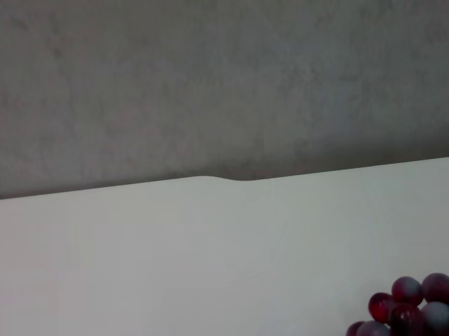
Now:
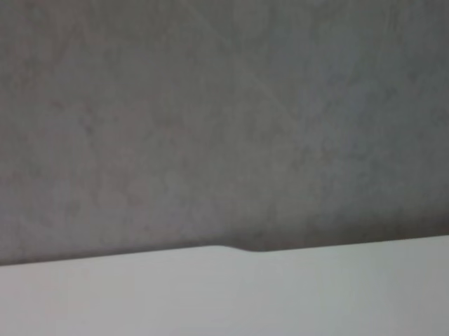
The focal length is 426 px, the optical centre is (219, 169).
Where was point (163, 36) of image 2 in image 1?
out of view
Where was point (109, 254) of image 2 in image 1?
[91, 187]
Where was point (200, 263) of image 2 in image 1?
[187, 193]
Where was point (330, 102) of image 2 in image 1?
[320, 18]
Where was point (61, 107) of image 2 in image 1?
[25, 28]
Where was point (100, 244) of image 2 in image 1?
[81, 177]
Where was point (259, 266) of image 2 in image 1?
[247, 194]
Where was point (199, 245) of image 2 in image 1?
[185, 176]
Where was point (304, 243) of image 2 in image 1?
[292, 171]
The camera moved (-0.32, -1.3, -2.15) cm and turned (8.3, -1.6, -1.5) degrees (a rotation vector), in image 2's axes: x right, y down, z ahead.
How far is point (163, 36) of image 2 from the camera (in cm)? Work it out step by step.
Match in image 1: out of view, so can't triangulate
Depth ≈ 43.9 cm
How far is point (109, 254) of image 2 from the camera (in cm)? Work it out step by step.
Match in image 1: (91, 187)
Lens distortion: small
With the camera's turn undone = (91, 187) rotated by (-8.3, 1.6, 1.5) degrees = (101, 246)
Parallax in x = 101 − 109 = -8 px, too small to triangulate
Depth ≈ 51.7 cm
